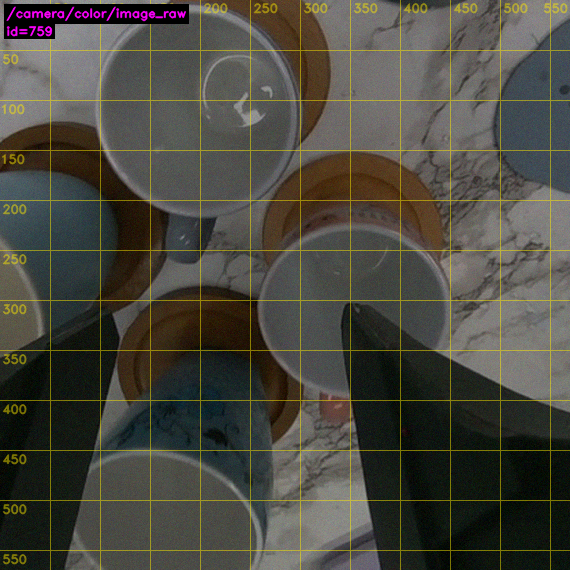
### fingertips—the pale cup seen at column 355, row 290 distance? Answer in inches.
About 5.1 inches.

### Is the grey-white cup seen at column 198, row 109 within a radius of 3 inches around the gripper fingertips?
nope

